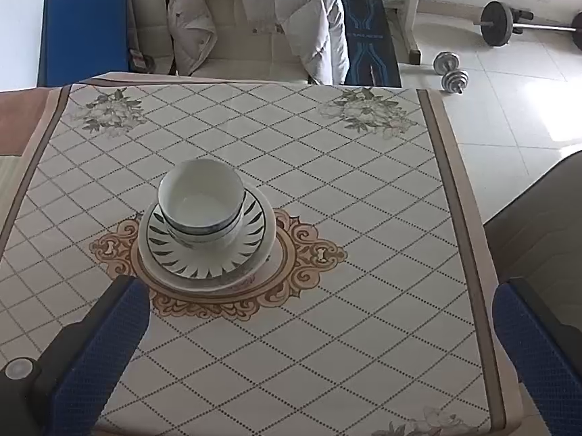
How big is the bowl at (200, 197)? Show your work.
True size: about 11.6 cm
Opposite edges: (157, 199), (244, 199)
Size in pixels = 244 - 157 = 87 px
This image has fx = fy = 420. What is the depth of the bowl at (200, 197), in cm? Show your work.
Distance from the camera = focal length * true size / size in pixels = 420 * 11.6 / 87 = 56.0 cm
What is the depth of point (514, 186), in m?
1.653
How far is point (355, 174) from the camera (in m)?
0.724
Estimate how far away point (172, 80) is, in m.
0.872
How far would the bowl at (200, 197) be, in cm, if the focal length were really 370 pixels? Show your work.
Distance from the camera = focal length * true size / size in pixels = 370 * 11.6 / 87 = 49.3 cm
